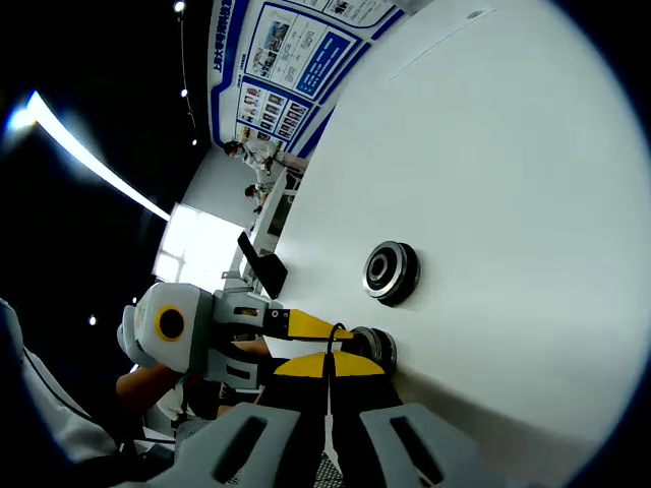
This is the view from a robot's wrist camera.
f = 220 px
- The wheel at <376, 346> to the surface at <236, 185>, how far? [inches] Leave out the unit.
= 174.6
